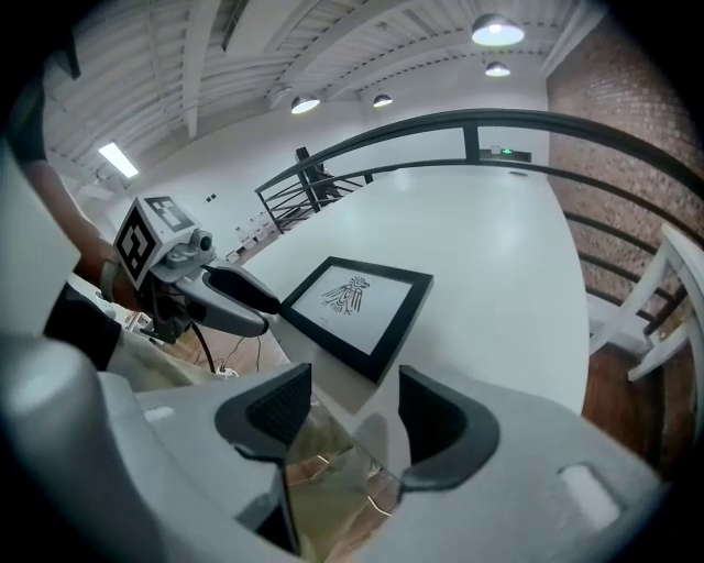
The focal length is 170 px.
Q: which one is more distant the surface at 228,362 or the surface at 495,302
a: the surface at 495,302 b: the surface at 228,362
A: b
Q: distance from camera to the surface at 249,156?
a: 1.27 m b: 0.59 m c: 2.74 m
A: c
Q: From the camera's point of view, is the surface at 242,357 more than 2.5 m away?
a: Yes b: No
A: b
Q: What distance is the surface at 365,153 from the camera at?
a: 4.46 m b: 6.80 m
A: a
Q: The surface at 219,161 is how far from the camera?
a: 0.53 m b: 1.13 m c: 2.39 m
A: c
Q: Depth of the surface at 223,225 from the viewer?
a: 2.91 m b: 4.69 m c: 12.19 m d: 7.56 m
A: a
